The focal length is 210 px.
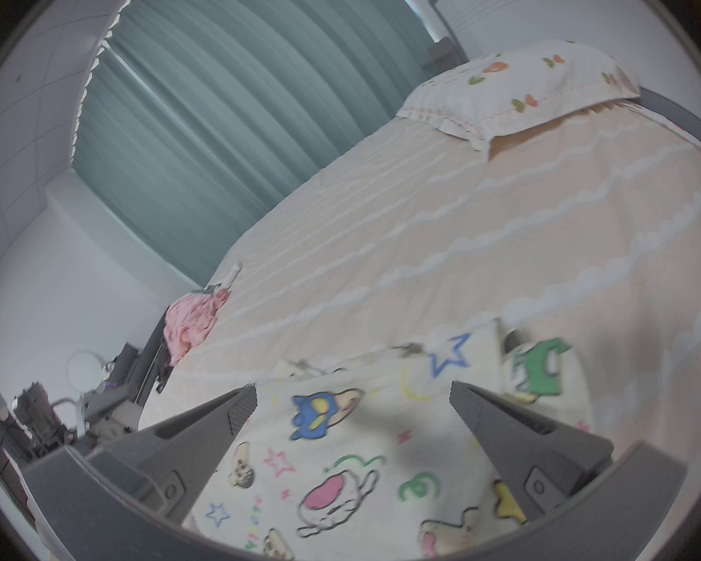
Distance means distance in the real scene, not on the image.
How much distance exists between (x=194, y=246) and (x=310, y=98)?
1828 millimetres

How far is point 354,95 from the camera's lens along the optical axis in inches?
40.26

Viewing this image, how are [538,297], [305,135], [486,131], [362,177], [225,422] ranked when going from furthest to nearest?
[305,135] > [362,177] > [486,131] > [538,297] > [225,422]

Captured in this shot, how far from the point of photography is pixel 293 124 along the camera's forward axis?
1.15 m

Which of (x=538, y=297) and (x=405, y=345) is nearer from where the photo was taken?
(x=538, y=297)

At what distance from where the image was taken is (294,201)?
934mm

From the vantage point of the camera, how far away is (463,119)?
255 mm

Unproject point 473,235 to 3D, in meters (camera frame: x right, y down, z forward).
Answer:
(0.116, -0.043, 0.177)

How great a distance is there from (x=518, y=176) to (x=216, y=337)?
655mm

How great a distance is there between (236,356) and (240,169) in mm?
1568

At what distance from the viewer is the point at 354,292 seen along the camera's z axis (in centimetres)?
23.5

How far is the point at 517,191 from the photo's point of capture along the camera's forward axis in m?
0.17

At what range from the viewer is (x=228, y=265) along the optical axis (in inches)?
40.49

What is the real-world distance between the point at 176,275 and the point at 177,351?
2183mm

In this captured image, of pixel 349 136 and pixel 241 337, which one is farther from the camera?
pixel 349 136

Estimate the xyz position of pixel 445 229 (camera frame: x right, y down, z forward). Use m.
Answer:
(0.101, -0.055, 0.206)

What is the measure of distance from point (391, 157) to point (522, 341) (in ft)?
1.65

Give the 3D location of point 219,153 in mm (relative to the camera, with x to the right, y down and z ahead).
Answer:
(-989, -967, 1256)

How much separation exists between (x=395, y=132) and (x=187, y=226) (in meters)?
2.09

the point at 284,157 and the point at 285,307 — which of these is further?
the point at 284,157

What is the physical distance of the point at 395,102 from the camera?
1.06 meters

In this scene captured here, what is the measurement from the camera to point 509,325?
114mm

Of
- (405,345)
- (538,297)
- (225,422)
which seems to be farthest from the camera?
(405,345)
